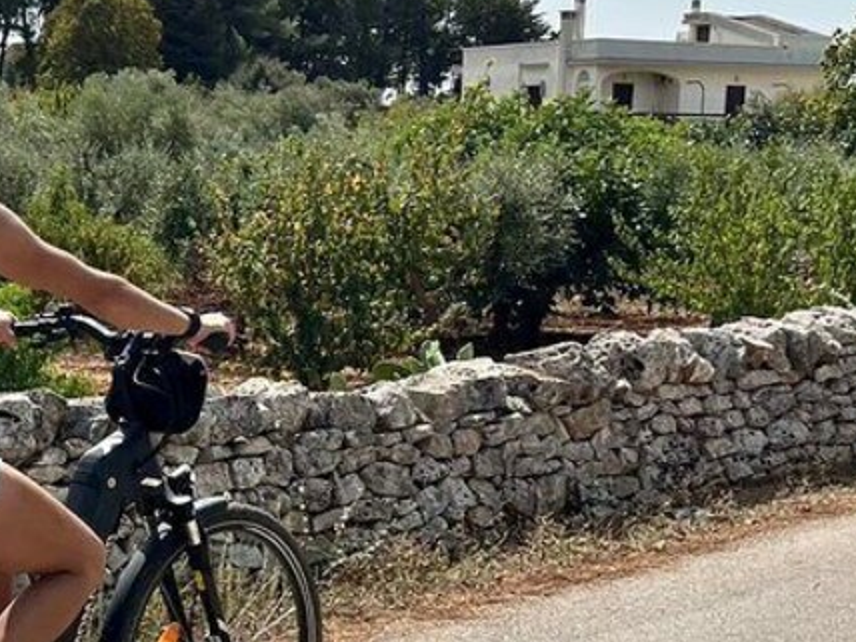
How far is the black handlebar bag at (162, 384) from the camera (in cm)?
380.3
